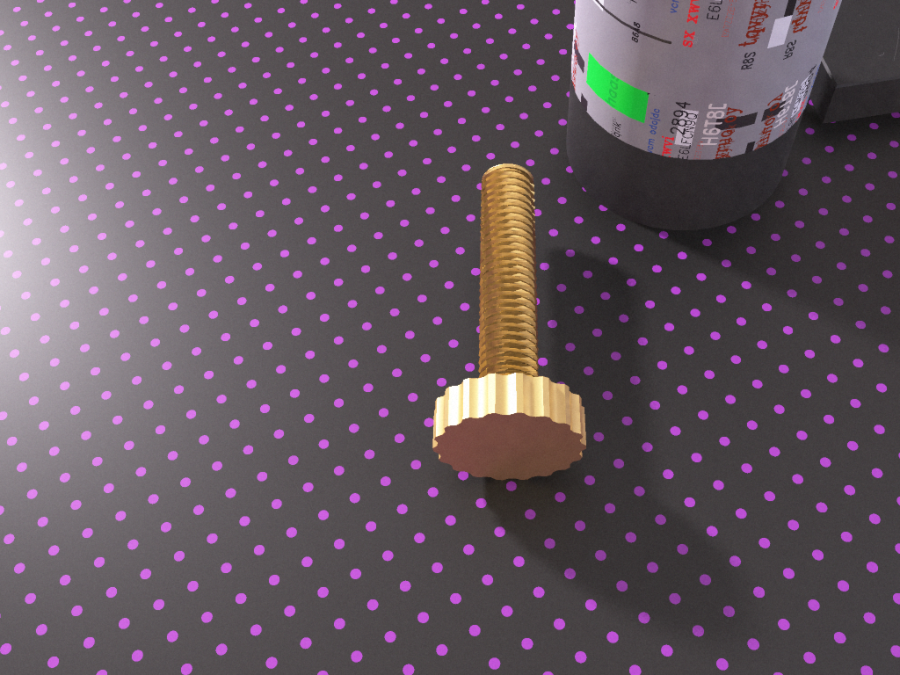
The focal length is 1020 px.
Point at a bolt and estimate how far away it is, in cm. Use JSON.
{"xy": [516, 405], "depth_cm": 30.2}
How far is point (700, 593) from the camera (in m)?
0.318
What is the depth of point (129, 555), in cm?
33.3
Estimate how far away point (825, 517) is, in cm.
32.9
